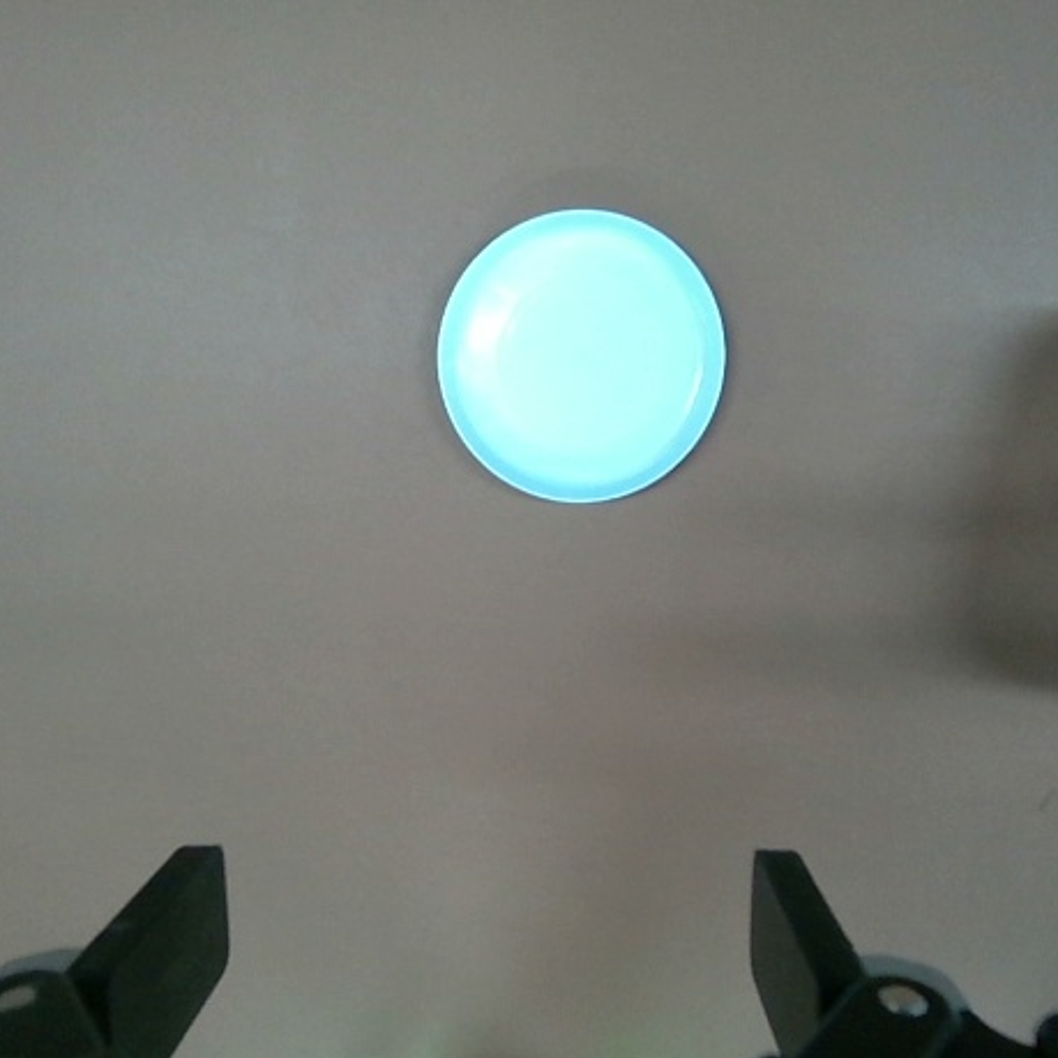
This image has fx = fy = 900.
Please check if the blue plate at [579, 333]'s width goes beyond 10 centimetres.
yes
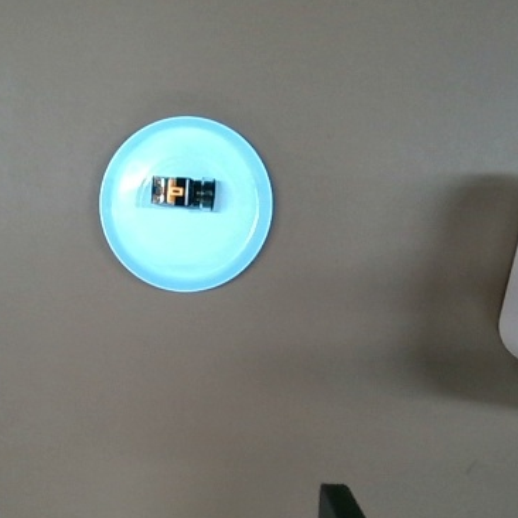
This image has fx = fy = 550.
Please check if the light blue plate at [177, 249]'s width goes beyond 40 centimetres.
no
